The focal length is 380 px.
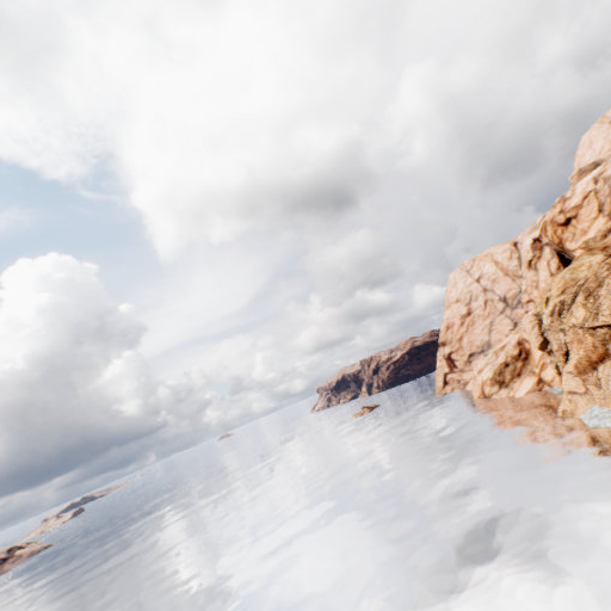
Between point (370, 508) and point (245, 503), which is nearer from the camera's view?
point (370, 508)

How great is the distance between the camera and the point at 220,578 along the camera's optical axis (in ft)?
119

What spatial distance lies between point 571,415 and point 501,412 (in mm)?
13312

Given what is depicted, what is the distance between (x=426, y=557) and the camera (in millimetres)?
25310

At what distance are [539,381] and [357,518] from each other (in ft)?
121

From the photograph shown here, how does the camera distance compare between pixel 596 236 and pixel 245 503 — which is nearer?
pixel 596 236

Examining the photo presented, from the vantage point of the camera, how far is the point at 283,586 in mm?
29538

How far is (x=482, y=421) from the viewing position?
52145 mm

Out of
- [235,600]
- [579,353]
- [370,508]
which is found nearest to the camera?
[235,600]

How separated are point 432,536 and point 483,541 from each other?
438 cm

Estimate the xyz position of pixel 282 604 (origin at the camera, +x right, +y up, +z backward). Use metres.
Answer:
(-1.73, -22.32, -26.95)

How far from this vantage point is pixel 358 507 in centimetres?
3959

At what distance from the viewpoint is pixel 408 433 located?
6341 centimetres

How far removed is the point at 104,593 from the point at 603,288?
228 ft

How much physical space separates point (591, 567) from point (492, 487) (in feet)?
43.9

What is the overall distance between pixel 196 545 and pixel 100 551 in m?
37.5

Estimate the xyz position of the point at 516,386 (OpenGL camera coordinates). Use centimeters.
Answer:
(3379, -1321, -6039)

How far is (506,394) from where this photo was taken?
61100 mm

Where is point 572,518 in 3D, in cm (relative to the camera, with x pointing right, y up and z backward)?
(1681, -1352, -2315)

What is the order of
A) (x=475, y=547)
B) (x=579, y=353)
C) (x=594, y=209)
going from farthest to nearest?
(x=594, y=209), (x=579, y=353), (x=475, y=547)

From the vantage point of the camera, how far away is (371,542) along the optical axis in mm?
30792

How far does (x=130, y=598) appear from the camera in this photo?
134 feet

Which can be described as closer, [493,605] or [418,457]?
[493,605]
